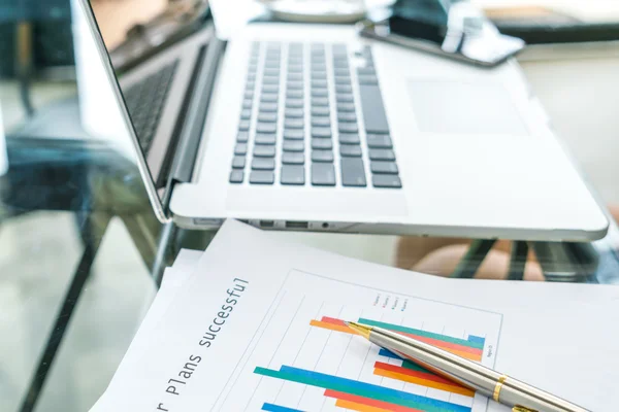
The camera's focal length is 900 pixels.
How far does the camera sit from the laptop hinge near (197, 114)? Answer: 70.2 cm
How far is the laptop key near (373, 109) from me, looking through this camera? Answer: 71.7 cm
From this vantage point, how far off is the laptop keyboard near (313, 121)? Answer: 69.7 cm
